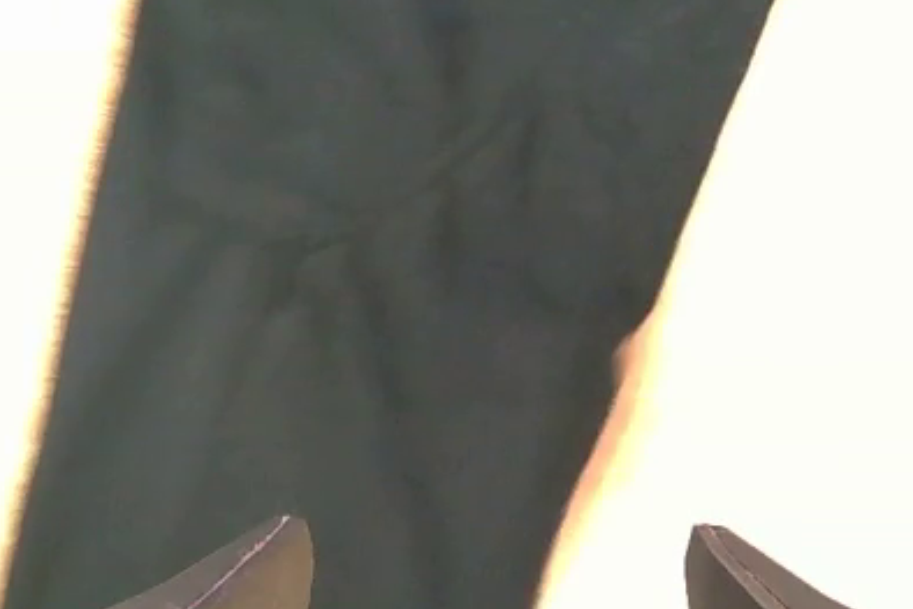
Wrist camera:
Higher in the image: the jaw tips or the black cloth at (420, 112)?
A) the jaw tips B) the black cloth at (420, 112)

B)

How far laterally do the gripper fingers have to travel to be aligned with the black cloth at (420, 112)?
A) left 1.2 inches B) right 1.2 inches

A)

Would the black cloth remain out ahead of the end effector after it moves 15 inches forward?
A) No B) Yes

A)

